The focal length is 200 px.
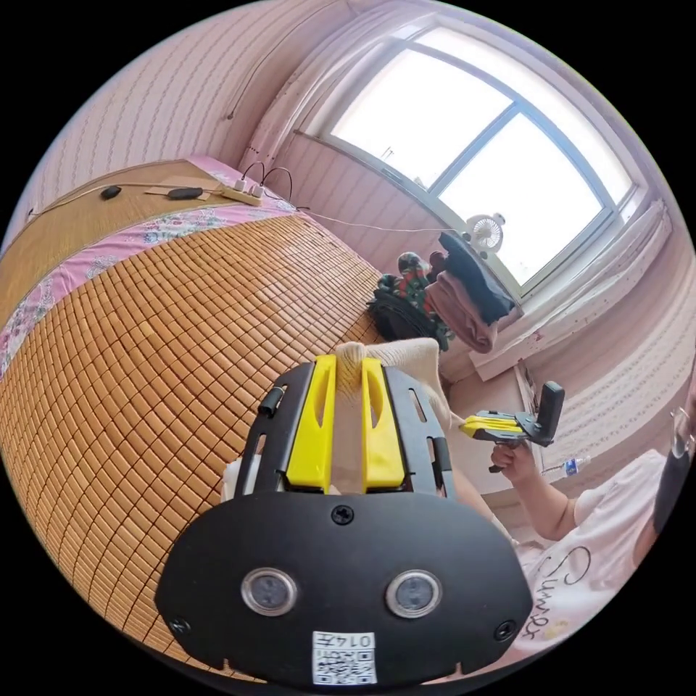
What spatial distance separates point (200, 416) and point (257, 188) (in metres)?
0.897

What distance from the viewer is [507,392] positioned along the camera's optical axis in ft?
3.758

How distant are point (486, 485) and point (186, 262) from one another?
1601mm

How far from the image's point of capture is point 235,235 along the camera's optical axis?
0.510m

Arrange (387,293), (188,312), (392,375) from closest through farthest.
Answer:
1. (392,375)
2. (188,312)
3. (387,293)

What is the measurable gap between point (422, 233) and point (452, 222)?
0.271m

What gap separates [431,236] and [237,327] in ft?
4.128

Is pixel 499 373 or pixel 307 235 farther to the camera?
pixel 499 373

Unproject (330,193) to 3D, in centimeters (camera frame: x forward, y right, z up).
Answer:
(115.7, -14.8, 112.4)

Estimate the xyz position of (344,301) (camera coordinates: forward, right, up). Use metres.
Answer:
(0.611, -0.025, 0.166)

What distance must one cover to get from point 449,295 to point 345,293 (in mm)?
316

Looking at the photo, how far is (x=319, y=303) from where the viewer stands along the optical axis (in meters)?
0.543

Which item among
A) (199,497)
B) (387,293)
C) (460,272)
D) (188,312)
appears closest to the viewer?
(199,497)

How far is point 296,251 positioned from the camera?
0.622 m

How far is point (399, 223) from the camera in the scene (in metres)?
1.144

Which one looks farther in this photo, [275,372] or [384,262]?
[384,262]

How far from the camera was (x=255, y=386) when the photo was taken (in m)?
0.329

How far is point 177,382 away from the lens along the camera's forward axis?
0.255m

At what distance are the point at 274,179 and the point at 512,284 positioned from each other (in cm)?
197.0

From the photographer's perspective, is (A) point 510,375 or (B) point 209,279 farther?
(A) point 510,375

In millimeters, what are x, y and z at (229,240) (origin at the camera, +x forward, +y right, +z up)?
(486, -365, 342)

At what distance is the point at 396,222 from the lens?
1.145 metres

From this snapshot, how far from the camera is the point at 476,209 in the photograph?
1037mm
